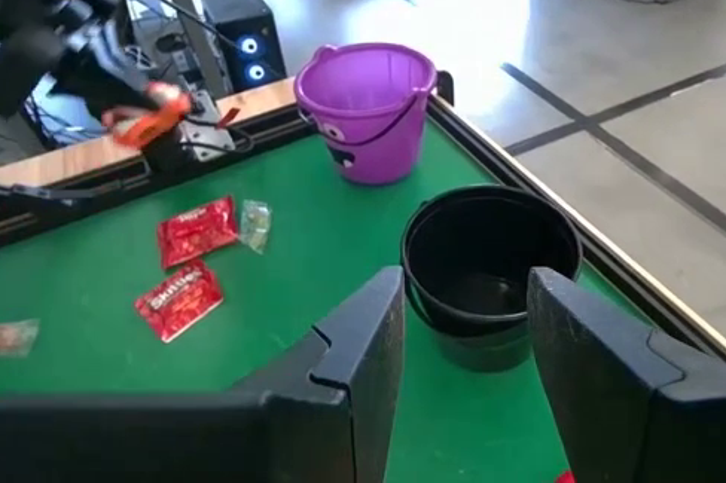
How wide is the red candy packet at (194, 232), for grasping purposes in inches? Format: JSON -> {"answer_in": 3.5}
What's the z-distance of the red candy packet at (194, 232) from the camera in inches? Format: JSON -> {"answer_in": 22.3}
